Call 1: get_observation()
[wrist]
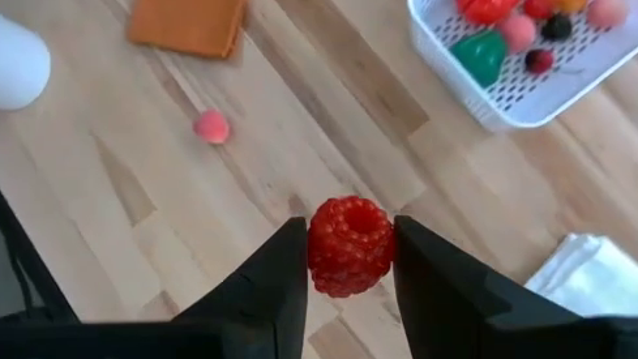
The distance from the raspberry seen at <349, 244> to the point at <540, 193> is 34.9 centimeters.
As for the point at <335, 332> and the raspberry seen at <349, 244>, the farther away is the point at <335, 332>.
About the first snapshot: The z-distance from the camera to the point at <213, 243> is 42.0 centimeters.
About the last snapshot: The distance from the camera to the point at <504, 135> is 39.2 centimeters.
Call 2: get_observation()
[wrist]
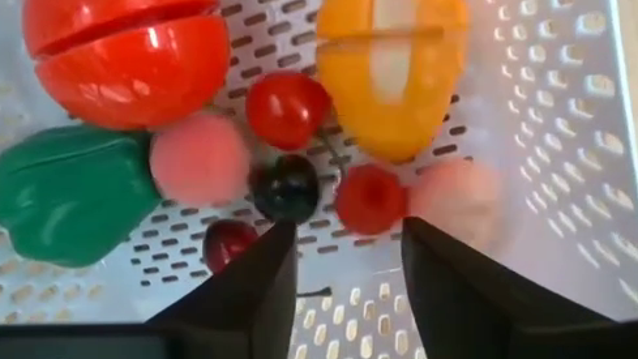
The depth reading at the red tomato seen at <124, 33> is 10.5 centimeters.
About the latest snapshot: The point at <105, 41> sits 10.5 centimeters from the camera.
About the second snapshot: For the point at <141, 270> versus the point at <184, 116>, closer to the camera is the point at <184, 116>.
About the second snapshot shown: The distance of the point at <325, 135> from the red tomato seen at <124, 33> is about 7.2 centimeters.
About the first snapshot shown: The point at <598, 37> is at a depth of 38.2 centimeters.
